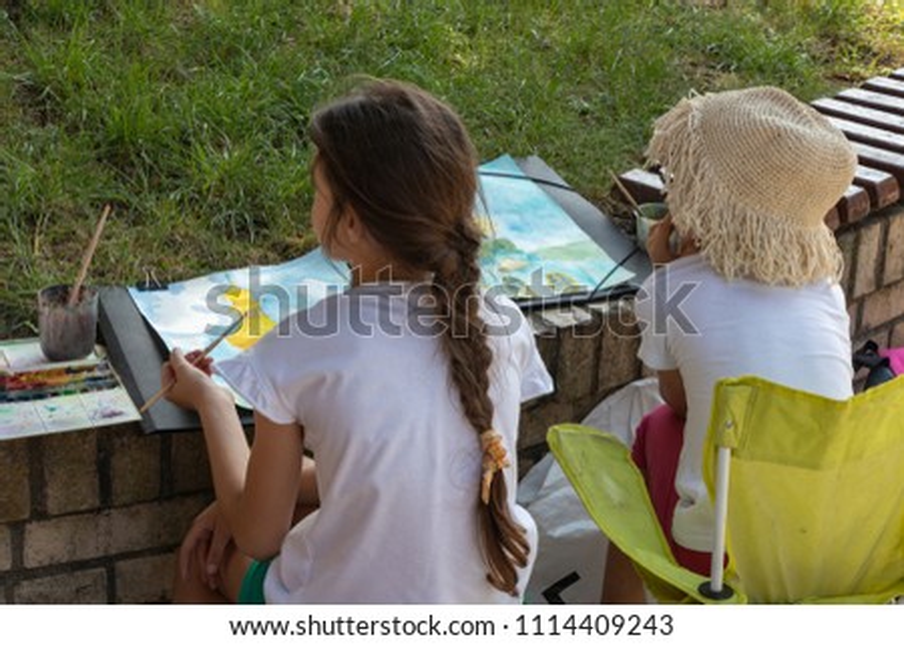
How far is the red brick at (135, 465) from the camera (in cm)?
268.6
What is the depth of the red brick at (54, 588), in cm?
273.2
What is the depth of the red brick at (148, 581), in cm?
279.3
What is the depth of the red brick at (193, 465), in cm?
272.5
